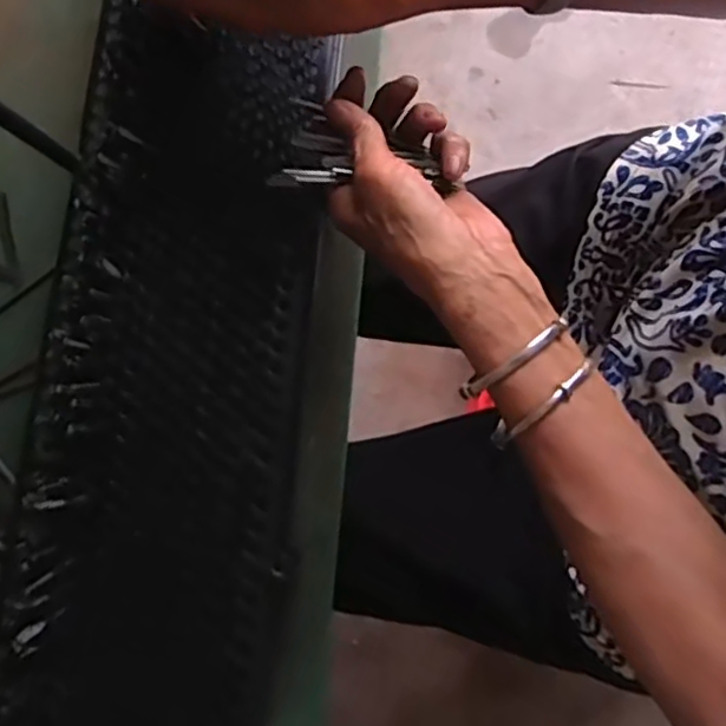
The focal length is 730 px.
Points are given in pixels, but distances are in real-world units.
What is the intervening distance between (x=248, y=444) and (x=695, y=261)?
0.273m

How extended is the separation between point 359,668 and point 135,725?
684mm

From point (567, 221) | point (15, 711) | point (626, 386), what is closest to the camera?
point (15, 711)

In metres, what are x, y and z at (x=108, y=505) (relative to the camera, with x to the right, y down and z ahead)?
(-0.136, 0.072, 0.414)

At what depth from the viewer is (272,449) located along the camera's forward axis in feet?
1.344

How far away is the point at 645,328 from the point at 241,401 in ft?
0.779

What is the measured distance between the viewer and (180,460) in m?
0.412

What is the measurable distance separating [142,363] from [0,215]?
171 millimetres

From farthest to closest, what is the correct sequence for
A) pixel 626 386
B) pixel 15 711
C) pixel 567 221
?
pixel 567 221 > pixel 626 386 > pixel 15 711

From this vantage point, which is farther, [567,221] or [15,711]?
[567,221]

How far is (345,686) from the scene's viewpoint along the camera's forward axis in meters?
1.041

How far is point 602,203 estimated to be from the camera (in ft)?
1.620

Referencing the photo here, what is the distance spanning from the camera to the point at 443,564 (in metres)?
0.524

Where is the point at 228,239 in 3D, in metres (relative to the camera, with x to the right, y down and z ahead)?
(-0.077, -0.074, 0.416)

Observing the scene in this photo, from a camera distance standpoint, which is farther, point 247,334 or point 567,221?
point 567,221

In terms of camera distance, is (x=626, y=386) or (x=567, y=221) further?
(x=567, y=221)

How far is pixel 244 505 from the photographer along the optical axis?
40.8cm

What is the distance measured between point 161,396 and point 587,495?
22.7 cm

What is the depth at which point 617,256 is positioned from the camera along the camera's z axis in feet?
1.624

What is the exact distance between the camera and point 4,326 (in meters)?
0.487

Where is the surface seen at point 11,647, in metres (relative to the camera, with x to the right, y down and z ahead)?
(-0.173, 0.135, 0.394)

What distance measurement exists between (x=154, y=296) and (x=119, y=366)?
0.042 m

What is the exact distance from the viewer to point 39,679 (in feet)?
1.312
